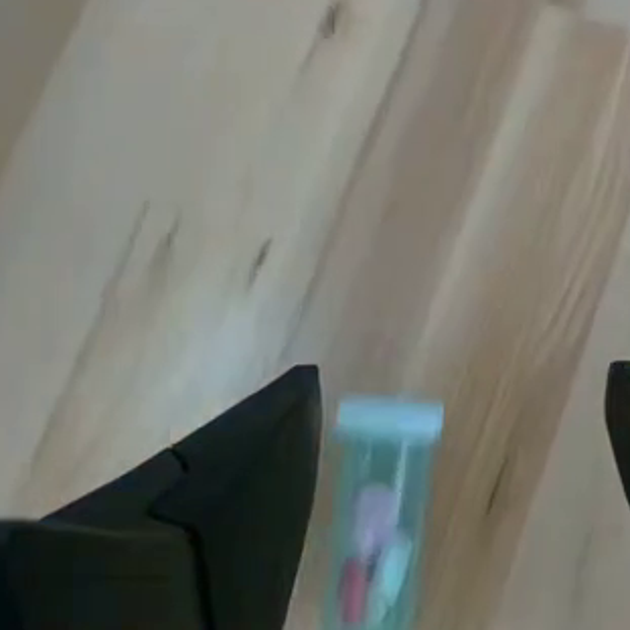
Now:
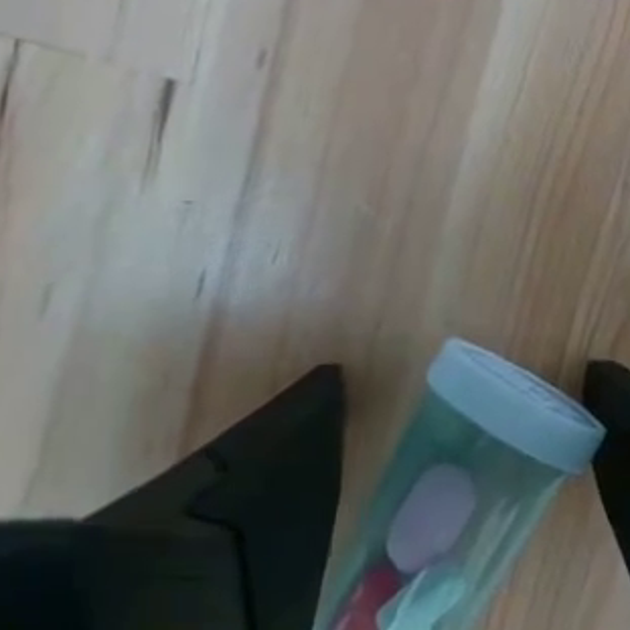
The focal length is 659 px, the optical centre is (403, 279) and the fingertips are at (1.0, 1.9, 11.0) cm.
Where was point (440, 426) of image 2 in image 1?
[366, 458]
